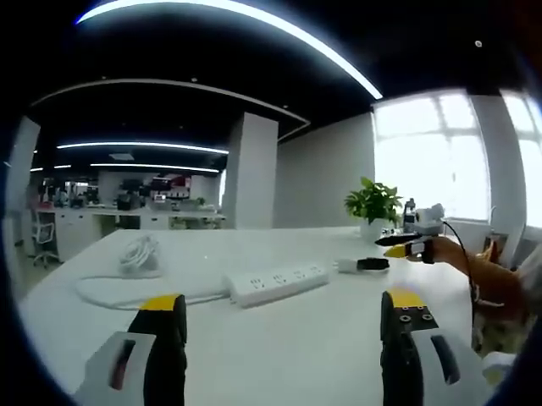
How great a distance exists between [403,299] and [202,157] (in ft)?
17.82

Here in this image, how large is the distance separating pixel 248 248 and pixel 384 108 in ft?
9.28

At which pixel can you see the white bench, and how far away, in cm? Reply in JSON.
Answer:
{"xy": [279, 338], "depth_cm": 18.1}

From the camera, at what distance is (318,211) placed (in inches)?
123.56

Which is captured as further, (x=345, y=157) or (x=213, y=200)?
(x=213, y=200)

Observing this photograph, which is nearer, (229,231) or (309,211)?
(229,231)

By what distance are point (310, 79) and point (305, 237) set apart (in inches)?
95.01

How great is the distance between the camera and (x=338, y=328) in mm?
198

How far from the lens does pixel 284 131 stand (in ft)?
11.82

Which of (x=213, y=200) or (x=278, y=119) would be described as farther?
(x=213, y=200)

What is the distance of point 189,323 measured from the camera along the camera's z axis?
0.18 m

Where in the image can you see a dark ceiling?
(169, 59)

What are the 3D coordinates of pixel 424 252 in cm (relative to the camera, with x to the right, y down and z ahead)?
(32.7, 8.8, 30.0)

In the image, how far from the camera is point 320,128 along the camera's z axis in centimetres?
312.0

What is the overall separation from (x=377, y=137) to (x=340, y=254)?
7.953 ft

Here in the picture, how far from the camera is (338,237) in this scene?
98.5 centimetres

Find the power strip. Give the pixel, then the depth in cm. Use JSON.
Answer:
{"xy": [278, 282], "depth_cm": 29.9}

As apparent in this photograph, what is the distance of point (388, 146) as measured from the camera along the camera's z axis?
6.891 feet

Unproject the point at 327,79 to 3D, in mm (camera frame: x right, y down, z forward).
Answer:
(703, -1964, 2031)

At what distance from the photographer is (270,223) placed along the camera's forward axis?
10.490 ft
